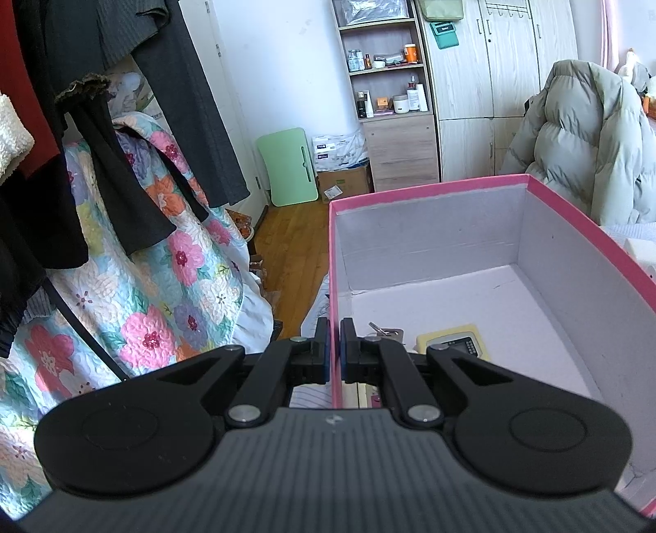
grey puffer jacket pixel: (582,144)
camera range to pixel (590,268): 173 mm
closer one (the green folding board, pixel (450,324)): pixel (450,324)
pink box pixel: (431,193)
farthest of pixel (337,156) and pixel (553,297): pixel (337,156)
